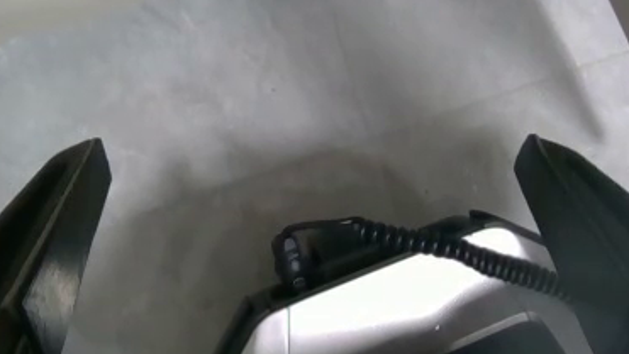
Q1. Where in the image do you see the floor, and how far from the camera (in cm)?
A1. (244, 41), 68.8 cm

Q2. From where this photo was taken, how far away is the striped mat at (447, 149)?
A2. striped mat not visible

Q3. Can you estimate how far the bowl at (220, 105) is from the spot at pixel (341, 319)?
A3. no bowl in view

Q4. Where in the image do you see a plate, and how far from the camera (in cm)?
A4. not in this picture

